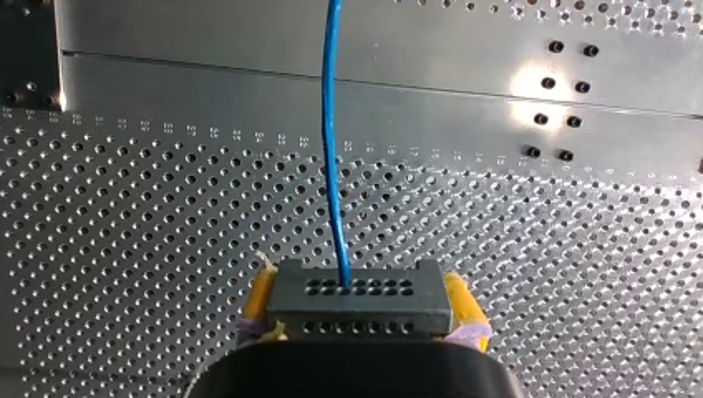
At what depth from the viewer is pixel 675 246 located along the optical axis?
486mm

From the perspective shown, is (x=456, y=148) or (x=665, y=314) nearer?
(x=456, y=148)

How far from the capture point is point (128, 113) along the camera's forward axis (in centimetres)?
44.1

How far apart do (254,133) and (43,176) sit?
0.198 metres

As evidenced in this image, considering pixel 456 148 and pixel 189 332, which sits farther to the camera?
pixel 189 332

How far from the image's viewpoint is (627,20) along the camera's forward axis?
0.420 metres

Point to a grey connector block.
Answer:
[358,299]

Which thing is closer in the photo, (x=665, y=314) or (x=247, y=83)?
(x=247, y=83)

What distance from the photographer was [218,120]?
443 millimetres

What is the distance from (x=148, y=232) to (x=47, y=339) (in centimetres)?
16.4

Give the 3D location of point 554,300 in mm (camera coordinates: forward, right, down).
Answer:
(503, 202, 88)

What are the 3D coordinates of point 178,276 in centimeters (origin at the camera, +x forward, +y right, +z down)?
(49.0, -17.2, 6.2)

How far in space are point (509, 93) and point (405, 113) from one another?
9.2 centimetres

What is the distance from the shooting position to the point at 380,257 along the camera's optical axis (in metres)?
0.491

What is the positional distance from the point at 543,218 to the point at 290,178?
24.1 cm

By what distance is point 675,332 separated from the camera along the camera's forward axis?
515 millimetres

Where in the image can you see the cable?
[332, 150]

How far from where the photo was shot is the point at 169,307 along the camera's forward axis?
50.0cm

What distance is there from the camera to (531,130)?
0.448 meters
